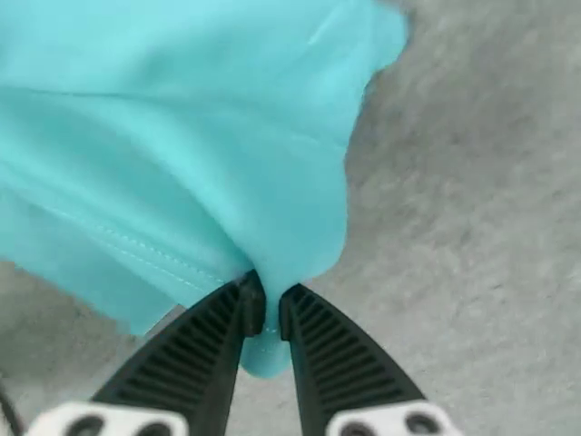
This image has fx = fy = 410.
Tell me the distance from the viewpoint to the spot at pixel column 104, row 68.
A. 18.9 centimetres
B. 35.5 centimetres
A
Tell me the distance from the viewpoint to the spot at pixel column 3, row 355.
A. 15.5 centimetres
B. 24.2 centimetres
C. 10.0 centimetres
B
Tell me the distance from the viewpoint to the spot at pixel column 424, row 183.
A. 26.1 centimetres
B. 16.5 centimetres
A
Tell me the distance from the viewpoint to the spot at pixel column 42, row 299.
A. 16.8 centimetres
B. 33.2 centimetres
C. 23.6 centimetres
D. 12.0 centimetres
C
